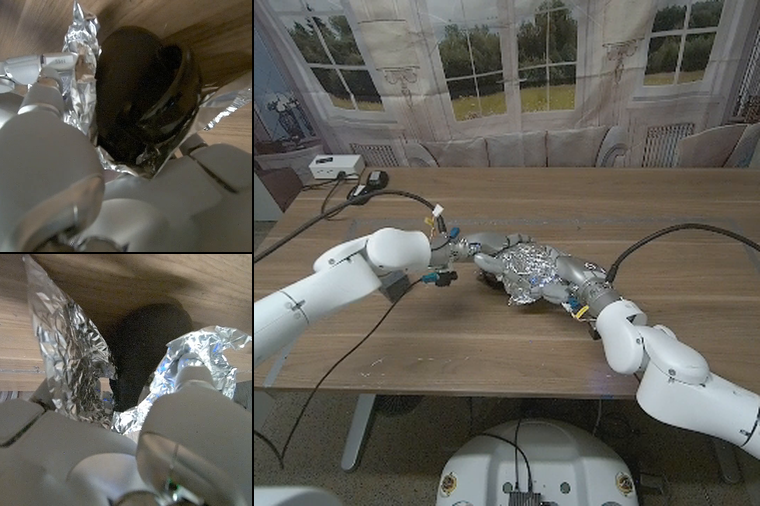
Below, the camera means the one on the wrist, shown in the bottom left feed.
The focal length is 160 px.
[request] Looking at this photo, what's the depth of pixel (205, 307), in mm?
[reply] approximately 192 mm
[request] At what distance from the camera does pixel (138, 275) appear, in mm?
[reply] approximately 134 mm
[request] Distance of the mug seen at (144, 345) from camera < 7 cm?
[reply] no
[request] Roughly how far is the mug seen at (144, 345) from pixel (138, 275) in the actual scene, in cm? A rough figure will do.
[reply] approximately 5 cm
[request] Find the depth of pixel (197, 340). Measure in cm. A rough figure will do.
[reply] approximately 12 cm
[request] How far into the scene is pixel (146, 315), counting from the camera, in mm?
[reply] approximately 159 mm
